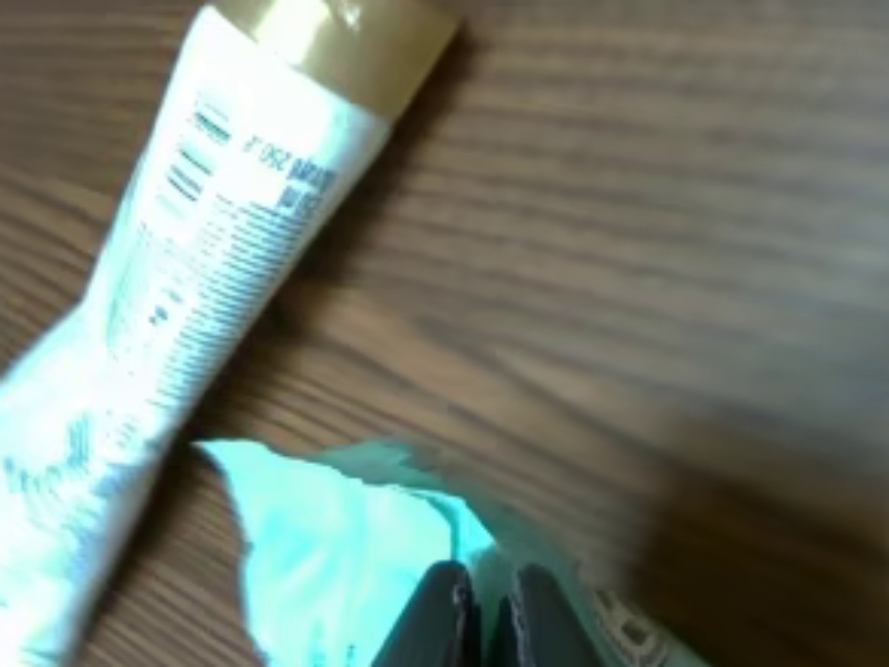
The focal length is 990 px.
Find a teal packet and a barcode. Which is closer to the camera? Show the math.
Teal packet: at (357, 519), depth ≈ 10.8 cm
Barcode: at (202, 141), depth ≈ 19.9 cm
Compare the depths: 10.8 < 19.9
Closer to the camera: teal packet
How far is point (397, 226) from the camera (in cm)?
23.2
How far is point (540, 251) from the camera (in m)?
0.22
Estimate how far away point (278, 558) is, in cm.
11.0
